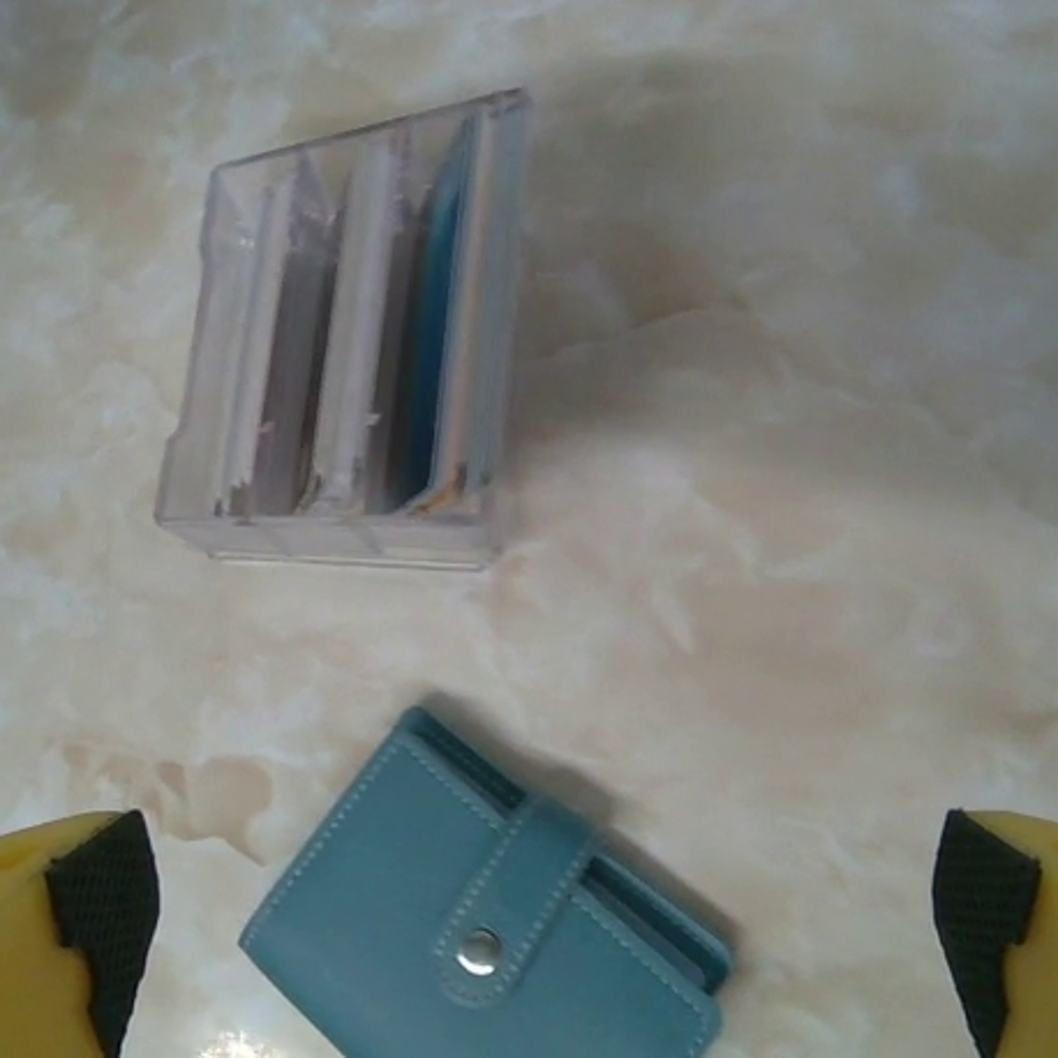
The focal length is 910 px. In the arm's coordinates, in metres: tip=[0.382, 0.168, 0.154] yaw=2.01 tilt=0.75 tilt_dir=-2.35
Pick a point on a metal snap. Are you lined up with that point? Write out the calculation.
Metal snap: at (477, 950)
Spot straight below the gripper: (718, 788)
Gap right in the picture ≈ -0.055 m
Gap up in the picture ≈ -0.037 m
Picture right, in the arm's axes = (cos(yaw), sin(yaw)) = (cos(2.01), sin(2.01)) = (-0.425, 0.905)
Picture up, in the arm's axes = (-sin(yaw), cos(yaw)) = (-0.905, -0.425)
Move = gap right × picture right + gap up × picture up = -0.055 × (-0.425, 0.905) + (-0.037) × (-0.905, -0.425) = (0.057, -0.034) m
New position = tip + move = (0.382, 0.168) + (0.057, -0.034) = (0.439, 0.134) m
Distance to move = √(0.057² + (-0.034)²) = 0.066 m
Lined up (within 0.02 m)? 0.066 ≥ 0.02, so no
